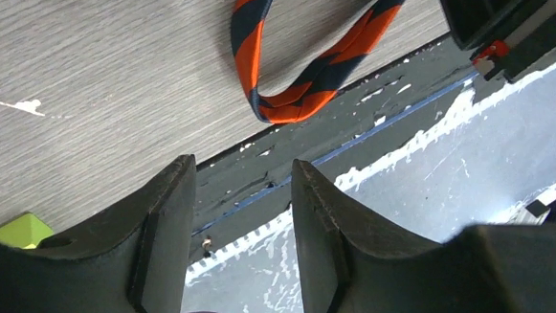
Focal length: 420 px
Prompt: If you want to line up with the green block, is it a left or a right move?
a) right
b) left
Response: b)

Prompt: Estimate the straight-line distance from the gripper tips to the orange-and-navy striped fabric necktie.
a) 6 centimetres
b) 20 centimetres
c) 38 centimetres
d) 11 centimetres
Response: d)

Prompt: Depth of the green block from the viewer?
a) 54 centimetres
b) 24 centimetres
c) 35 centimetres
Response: b)

